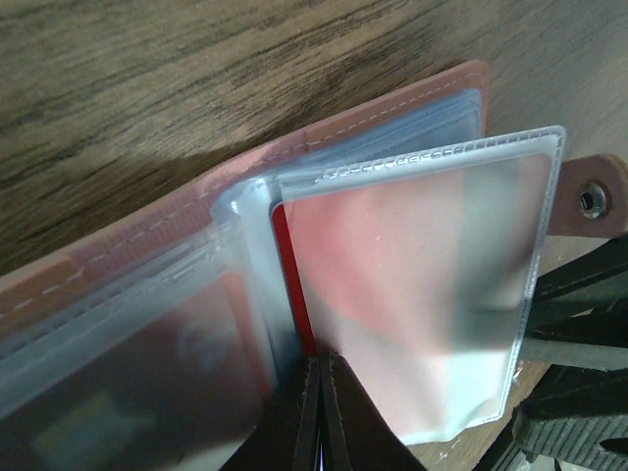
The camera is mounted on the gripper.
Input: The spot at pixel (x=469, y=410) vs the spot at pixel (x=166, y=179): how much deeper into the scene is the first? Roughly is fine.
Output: about 6 centimetres
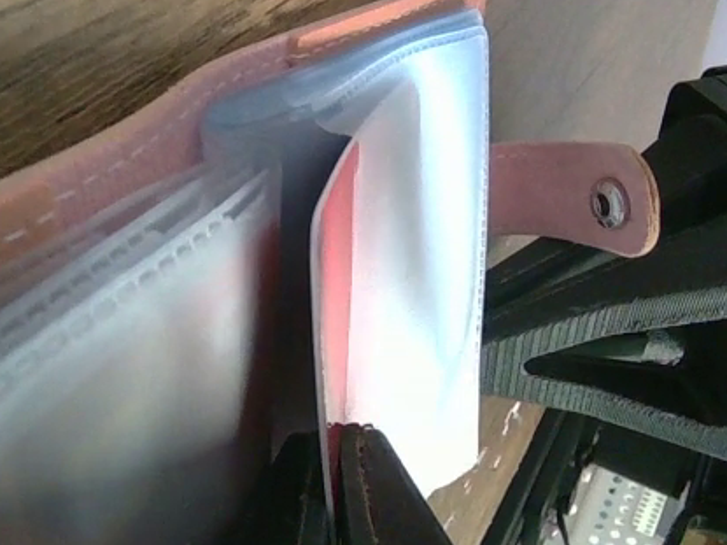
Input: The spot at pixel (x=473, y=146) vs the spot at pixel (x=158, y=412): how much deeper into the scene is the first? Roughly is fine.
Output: about 5 centimetres
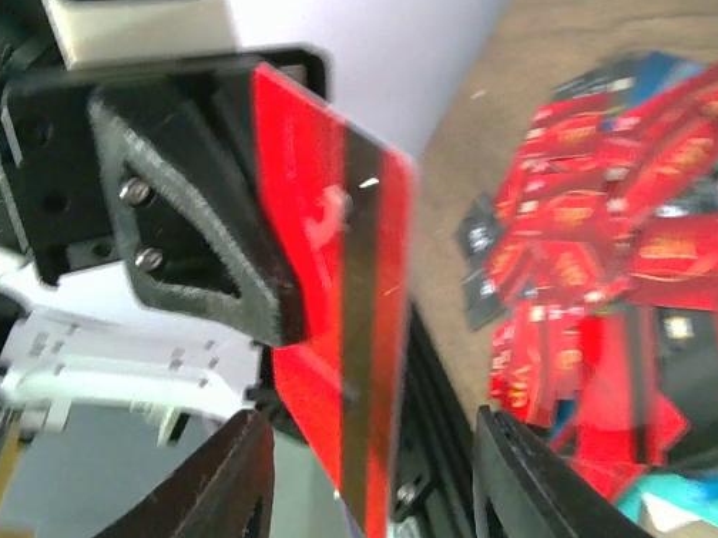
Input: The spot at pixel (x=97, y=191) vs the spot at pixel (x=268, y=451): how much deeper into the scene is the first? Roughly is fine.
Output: about 6 centimetres
